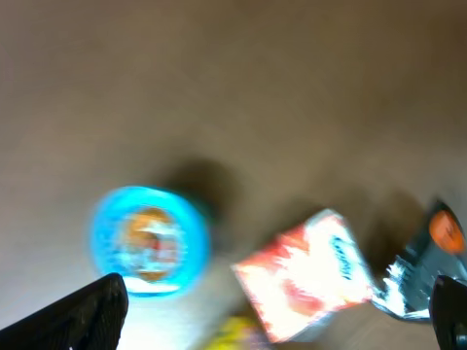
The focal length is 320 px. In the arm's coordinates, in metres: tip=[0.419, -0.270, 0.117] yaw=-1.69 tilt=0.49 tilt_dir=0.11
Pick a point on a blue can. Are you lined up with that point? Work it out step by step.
Blue can: pixel (150, 233)
Where the gripper would land: (297, 238)
Offset right in the picture ≈ -0.095 m
Offset up in the picture ≈ 0.001 m
Picture right, in the arm's axes = (cos(yaw), sin(yaw)) = (cos(-1.69), sin(-1.69)) = (-0.119, -0.993)
Picture up, in the arm's axes = (-sin(yaw), cos(yaw)) = (0.993, -0.119)
Move = offset right × picture right + offset up × picture up = -0.095 × (-0.119, -0.993) + 0.001 × (0.993, -0.119) = (0.012, 0.094) m
Target = tip + move = (0.419, -0.270) + (0.012, 0.094) = (0.431, -0.176) m
Distance to move = √(0.012² + 0.094²) = 0.095 m
Lined up (within 0.02 m)? 0.095 ≥ 0.02, so no
